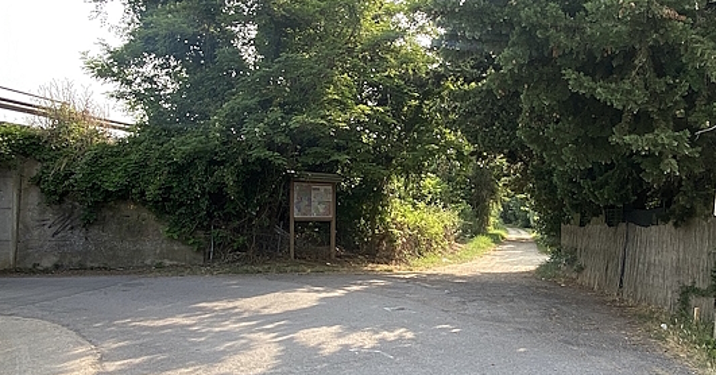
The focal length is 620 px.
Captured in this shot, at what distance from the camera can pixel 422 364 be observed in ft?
20.3

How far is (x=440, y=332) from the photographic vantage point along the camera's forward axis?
7786 mm

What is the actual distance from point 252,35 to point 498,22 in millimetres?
9198

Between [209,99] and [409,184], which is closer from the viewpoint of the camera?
[209,99]

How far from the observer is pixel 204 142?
46.7 feet

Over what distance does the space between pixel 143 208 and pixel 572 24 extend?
497 inches

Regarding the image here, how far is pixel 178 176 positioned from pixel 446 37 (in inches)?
354

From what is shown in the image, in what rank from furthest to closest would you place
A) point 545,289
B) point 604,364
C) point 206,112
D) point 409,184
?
point 409,184, point 206,112, point 545,289, point 604,364

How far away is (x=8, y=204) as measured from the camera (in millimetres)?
16404

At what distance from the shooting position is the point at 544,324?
838 cm

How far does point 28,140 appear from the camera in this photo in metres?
16.5

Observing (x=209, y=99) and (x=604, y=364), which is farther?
(x=209, y=99)

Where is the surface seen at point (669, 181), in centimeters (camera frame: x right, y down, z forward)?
(468, -9, 903)

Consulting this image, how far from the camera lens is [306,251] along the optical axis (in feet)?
55.1

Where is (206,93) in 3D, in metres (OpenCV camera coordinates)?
(-3.57, -2.24, 15.14)

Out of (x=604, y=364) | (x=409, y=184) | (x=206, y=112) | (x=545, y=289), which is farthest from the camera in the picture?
(x=409, y=184)

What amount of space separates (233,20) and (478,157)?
22.5ft

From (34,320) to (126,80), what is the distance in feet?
26.0

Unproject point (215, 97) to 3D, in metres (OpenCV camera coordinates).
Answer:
(-3.37, -2.13, 15.10)

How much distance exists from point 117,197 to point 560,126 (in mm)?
12182

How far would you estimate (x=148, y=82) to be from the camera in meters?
16.0

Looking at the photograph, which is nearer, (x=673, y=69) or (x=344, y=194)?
(x=673, y=69)

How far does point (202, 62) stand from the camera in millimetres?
15879
